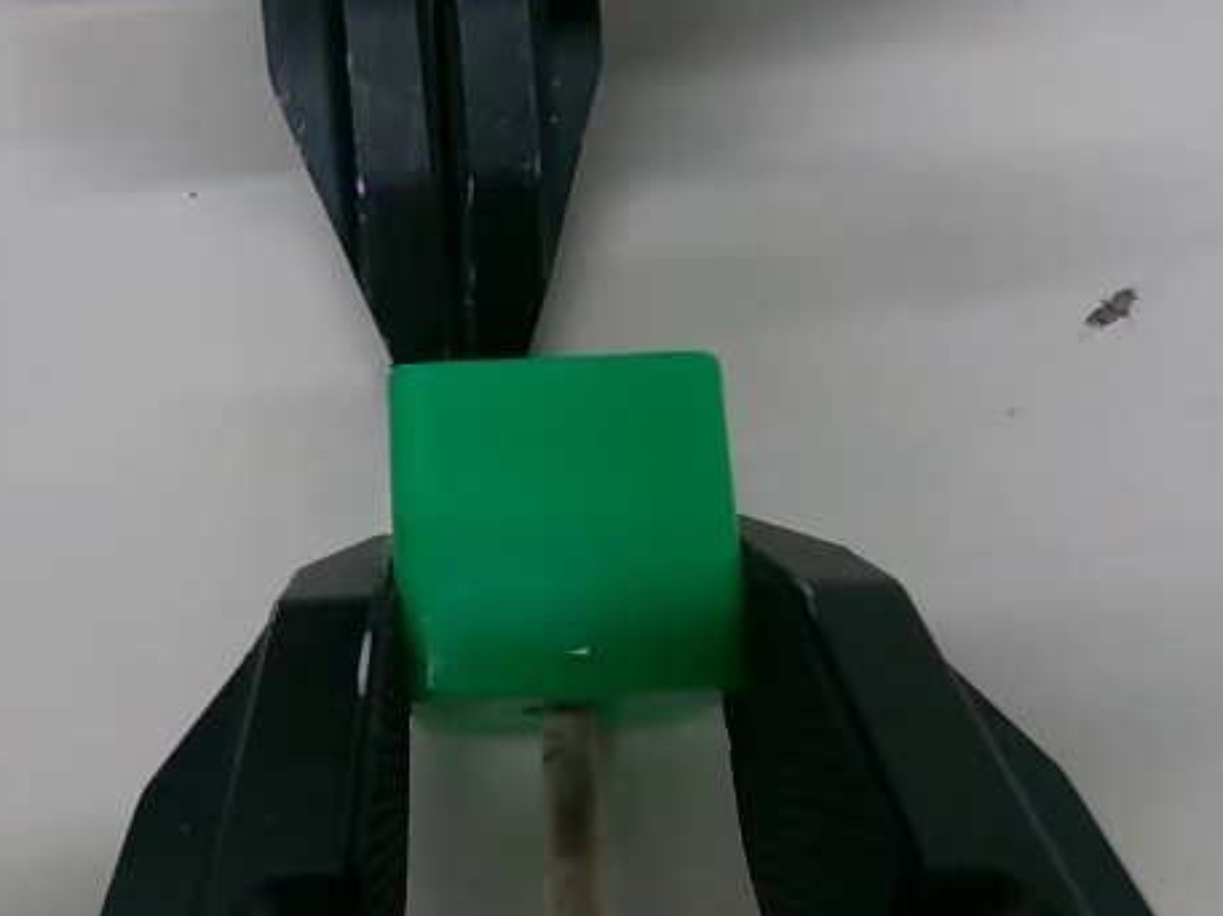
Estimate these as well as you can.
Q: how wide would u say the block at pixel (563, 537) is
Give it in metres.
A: Looks like 0.027 m.
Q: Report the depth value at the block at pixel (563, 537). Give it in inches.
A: I'd say 3.2 in.
